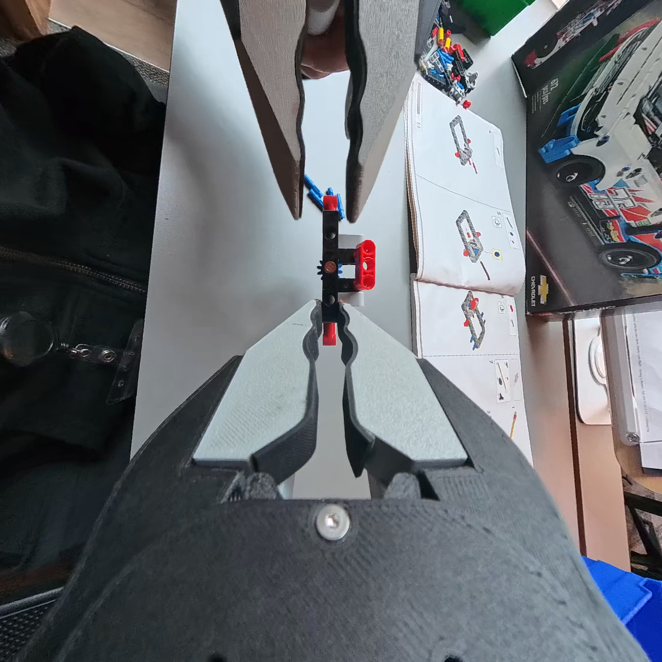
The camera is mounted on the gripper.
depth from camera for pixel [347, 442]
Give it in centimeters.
Maybe 8.4 cm.
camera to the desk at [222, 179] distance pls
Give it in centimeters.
Around 22.4 cm.
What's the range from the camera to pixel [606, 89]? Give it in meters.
0.373 m or so.
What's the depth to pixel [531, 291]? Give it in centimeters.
About 41.1 cm.
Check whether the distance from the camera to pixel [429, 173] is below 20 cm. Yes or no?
No
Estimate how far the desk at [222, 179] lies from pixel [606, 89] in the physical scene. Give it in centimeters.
Best guess: 52.2 cm.
